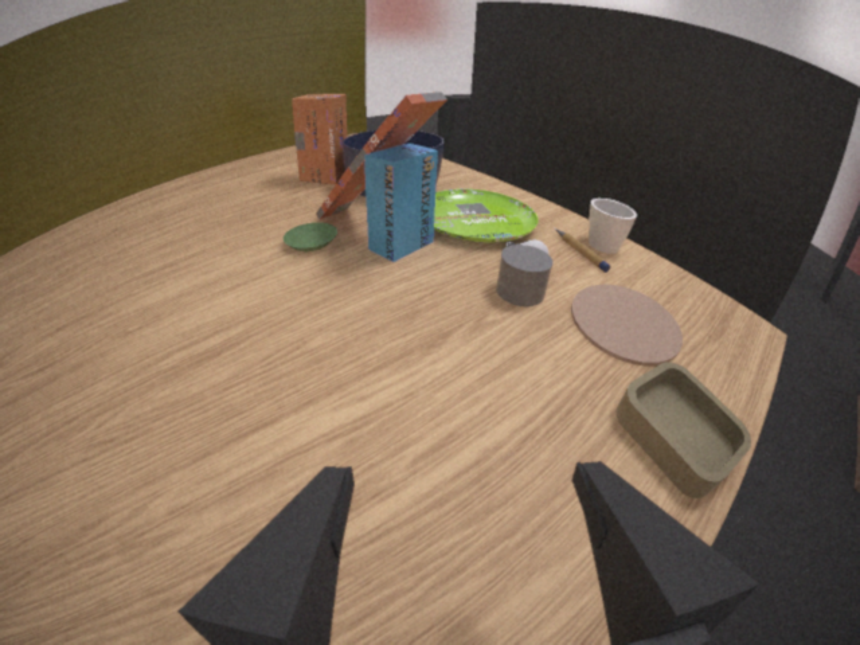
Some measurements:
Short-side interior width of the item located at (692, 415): 5 centimetres
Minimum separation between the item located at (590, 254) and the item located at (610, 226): 2 centimetres
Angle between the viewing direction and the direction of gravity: 50°
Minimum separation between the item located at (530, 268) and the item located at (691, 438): 11 centimetres
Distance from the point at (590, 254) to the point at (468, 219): 14 centimetres
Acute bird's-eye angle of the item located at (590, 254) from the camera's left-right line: 67°
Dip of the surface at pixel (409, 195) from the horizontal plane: 90°
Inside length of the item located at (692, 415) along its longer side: 8 centimetres
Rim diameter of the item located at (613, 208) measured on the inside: 5 centimetres
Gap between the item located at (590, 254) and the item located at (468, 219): 2 centimetres
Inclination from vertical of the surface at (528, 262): 90°
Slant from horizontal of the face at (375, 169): 90°
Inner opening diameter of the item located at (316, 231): 6 centimetres
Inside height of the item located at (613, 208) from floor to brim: 4 centimetres
